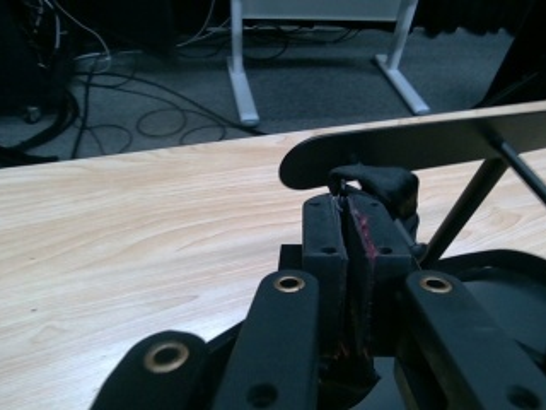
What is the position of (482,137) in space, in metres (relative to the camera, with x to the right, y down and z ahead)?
(0.082, -0.026, 0.138)

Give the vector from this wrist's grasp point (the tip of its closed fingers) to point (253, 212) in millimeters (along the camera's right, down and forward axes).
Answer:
(-37, 0, 238)

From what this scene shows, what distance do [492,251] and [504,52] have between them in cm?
216.5

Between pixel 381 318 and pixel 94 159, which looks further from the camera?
pixel 94 159

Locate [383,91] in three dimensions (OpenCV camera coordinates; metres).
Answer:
(0.492, -0.506, 1.616)

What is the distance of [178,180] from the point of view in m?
0.37

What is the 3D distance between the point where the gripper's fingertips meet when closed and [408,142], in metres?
0.04

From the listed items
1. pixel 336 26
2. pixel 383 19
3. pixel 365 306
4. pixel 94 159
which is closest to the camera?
pixel 365 306

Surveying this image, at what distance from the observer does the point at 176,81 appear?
1.59 metres

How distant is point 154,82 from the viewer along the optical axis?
1567 millimetres

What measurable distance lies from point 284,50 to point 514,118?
180.3cm

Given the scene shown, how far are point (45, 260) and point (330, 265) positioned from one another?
303mm

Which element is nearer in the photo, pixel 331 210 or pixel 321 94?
pixel 331 210

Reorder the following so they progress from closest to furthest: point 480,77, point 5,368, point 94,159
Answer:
point 5,368 < point 94,159 < point 480,77

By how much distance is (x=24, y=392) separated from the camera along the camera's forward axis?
248 millimetres

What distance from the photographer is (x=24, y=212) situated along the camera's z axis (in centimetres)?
33.9

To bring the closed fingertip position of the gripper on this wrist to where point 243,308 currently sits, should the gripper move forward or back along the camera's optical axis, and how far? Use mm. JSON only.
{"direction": "forward", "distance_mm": 177}

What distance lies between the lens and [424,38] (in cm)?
198.7

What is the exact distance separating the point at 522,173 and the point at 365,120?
1415 mm

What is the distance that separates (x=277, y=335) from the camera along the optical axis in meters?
0.06

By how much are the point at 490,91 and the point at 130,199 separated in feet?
4.41

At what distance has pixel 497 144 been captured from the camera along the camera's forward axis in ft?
0.46

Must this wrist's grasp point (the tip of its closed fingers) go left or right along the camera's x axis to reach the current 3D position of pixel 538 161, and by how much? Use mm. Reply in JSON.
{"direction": "right", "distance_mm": 300}

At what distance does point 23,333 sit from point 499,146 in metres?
0.32

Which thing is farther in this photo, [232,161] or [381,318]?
[232,161]

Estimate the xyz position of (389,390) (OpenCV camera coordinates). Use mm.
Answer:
(81, 129, 250)

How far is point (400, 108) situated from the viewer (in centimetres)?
154.2
